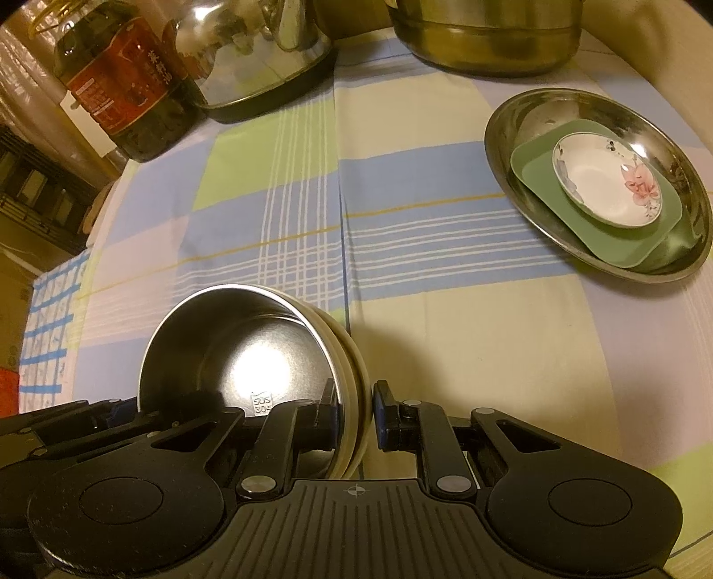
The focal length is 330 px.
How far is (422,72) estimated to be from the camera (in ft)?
1.10

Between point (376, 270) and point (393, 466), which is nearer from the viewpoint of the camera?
point (393, 466)

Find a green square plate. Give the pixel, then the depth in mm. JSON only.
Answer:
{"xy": [535, 169], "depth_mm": 232}

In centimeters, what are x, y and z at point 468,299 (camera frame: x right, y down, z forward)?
(7.7, -0.4, 21.5)

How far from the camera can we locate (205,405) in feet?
0.52

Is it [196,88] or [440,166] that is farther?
[196,88]

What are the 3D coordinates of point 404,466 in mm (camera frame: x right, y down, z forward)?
(29, 94, 178)

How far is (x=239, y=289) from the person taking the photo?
0.449ft

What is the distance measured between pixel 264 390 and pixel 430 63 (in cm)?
42.5

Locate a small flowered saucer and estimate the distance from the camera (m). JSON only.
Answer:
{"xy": [597, 187], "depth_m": 0.208}

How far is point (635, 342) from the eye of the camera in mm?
167

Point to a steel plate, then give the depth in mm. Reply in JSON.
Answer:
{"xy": [535, 116], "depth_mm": 229}

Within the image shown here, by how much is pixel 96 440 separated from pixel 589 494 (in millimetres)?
160

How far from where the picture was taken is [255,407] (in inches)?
6.27

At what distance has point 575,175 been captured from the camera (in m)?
0.22

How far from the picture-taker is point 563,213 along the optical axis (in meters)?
0.21

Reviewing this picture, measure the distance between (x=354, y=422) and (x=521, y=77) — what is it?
1.347 ft

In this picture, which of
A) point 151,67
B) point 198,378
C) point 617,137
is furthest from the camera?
point 151,67

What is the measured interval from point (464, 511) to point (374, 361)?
0.17 meters

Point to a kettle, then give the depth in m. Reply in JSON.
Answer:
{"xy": [268, 58], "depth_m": 0.316}

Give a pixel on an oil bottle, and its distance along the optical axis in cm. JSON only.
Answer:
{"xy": [120, 89], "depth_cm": 30.3}

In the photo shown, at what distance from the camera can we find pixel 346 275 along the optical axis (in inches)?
9.80
